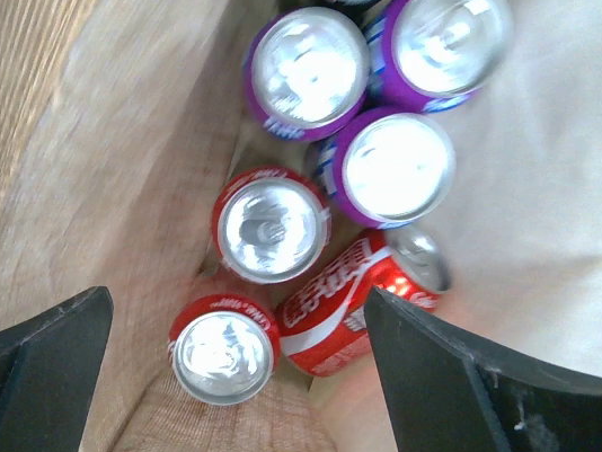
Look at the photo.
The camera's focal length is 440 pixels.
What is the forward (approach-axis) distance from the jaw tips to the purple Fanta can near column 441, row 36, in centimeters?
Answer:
about 13 centimeters
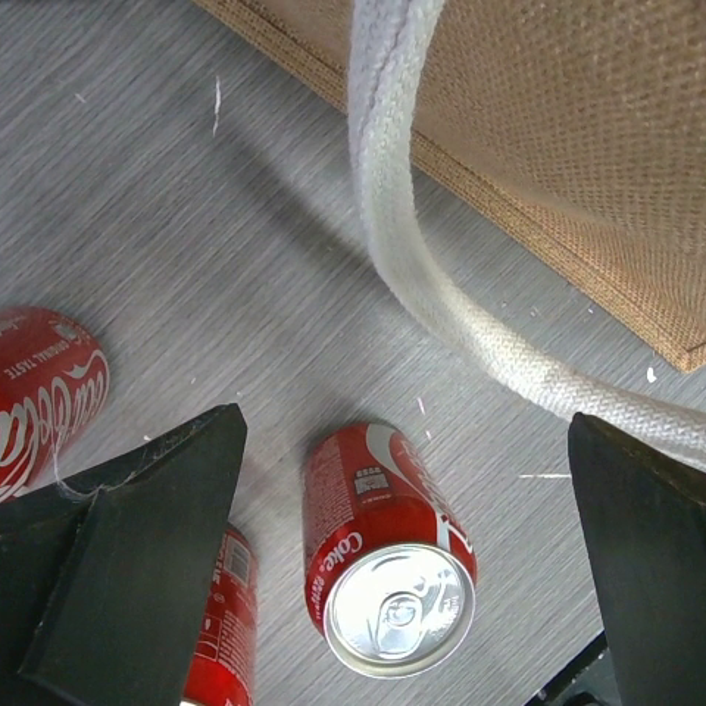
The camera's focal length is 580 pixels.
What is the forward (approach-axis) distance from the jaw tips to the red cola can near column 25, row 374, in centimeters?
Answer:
about 3 centimeters
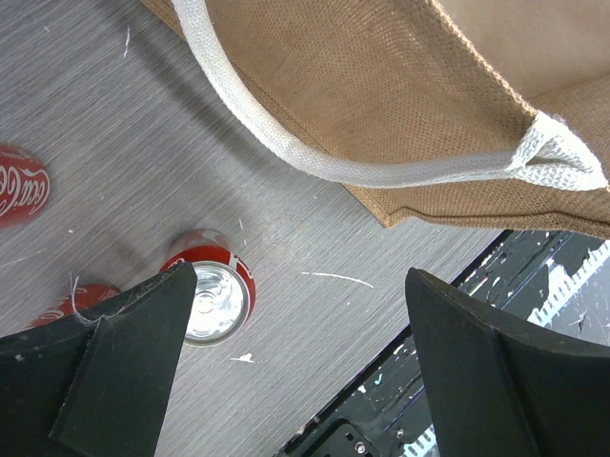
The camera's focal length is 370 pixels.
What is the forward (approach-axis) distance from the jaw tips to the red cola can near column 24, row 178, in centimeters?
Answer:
about 10 centimeters
